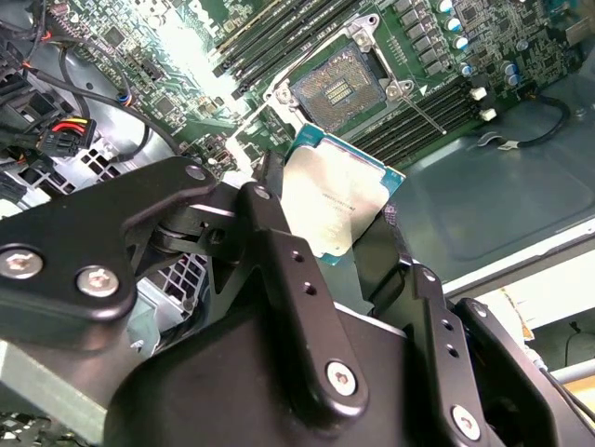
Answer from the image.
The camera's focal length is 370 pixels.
What's the camera's distance to the cpu at (343,195)? Report lengths in centimetres. Digits only.
=> 14.4
camera to point (558,305) distance pls
Report lengths in centimetres. Digits only.
=> 45.1
How far does the camera sit from point (344,92)? Report lengths in centimetres. Digits only.
=> 28.9
How far is point (505,193) from the cpu at (343,195)? Report lengths in centimetres. Digits only.
=> 15.3
does the camera sit more than 30 cm from point (370,180)
=> No.
Please compute the straight-line distance between point (558,305) and point (344,92). Report lengths in centimetres. Digits only.
=> 38.8
Checking: how far is point (405,278) from point (570,293)? Report lengths in centimetres. Digits only.
=> 43.8
Is the camera more than 26 cm away from point (405,278)?
=> No.
